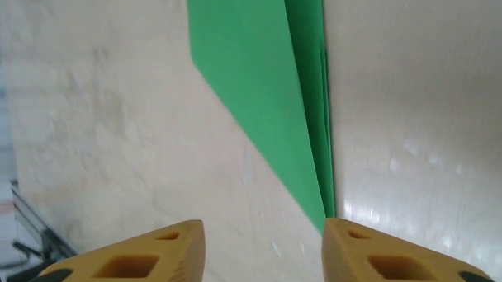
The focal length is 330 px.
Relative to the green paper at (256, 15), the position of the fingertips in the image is lower.
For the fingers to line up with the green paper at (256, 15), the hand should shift 0.5 cm left.
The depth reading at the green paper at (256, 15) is 17.0 cm.
